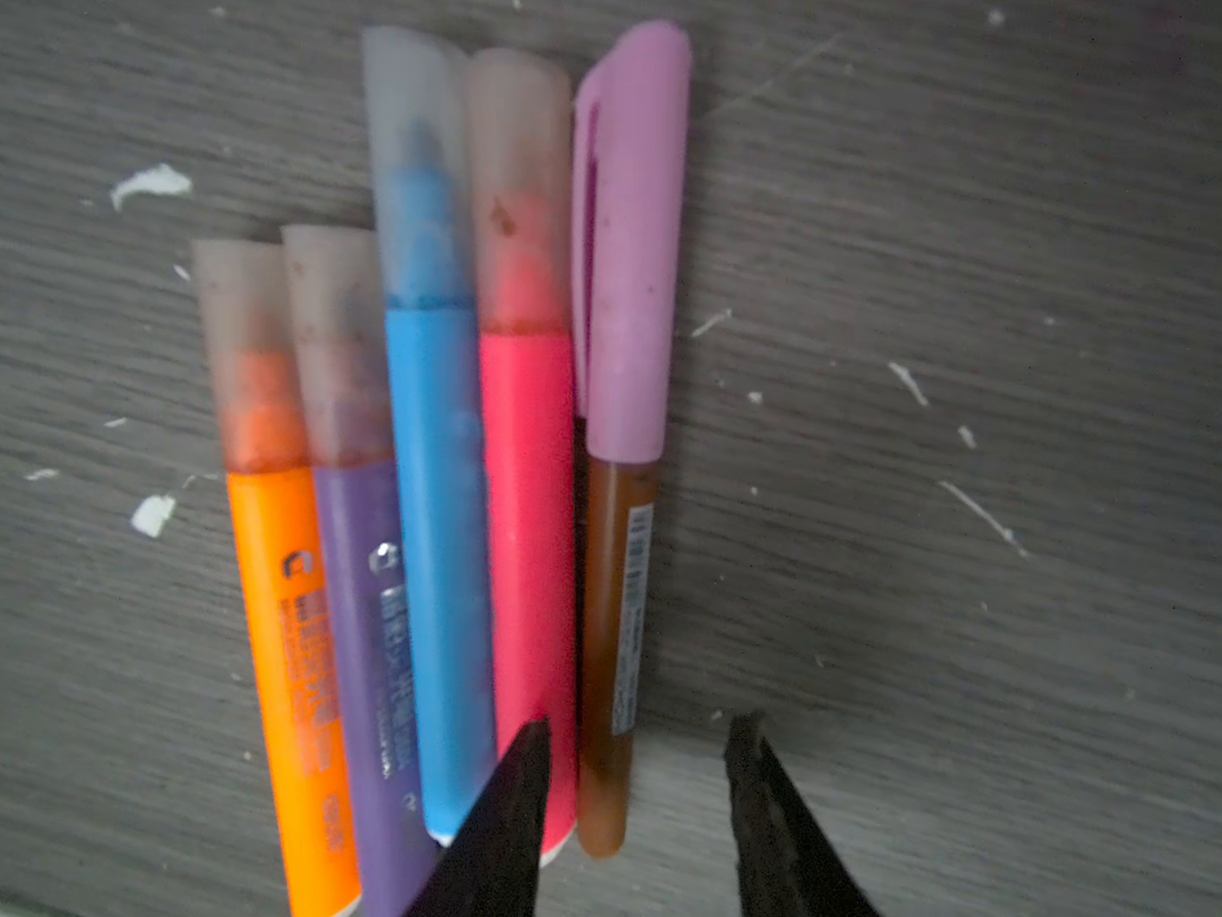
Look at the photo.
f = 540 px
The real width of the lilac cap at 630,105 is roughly 16mm.
